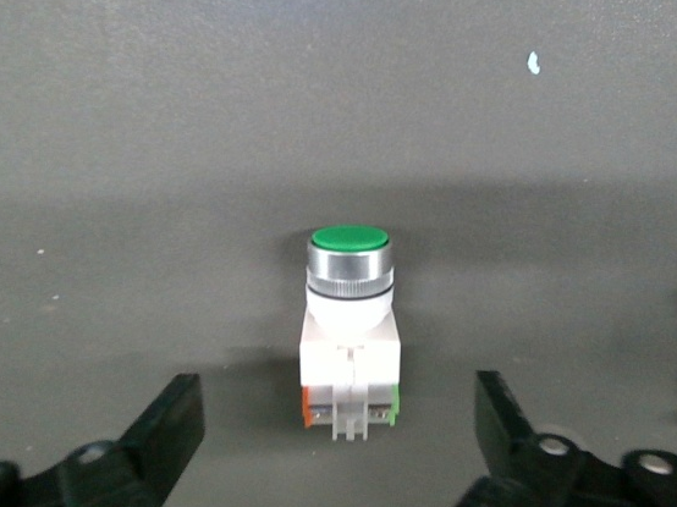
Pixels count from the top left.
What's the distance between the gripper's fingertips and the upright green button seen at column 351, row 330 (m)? 0.037 m
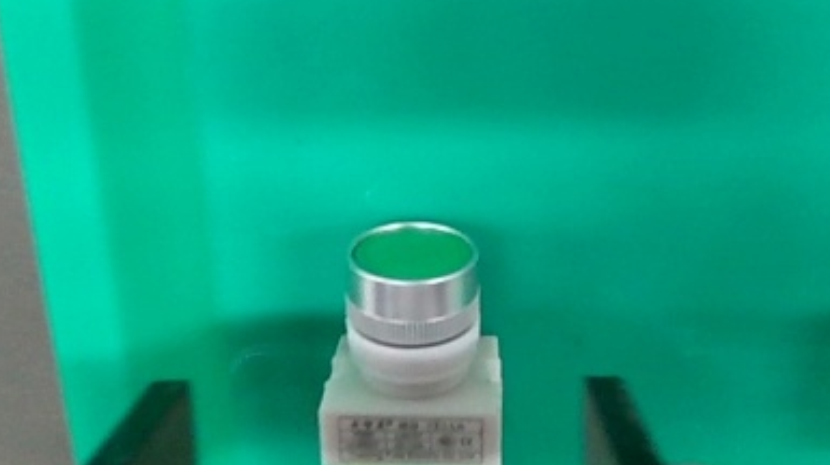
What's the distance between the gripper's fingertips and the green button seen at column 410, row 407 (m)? 0.008 m
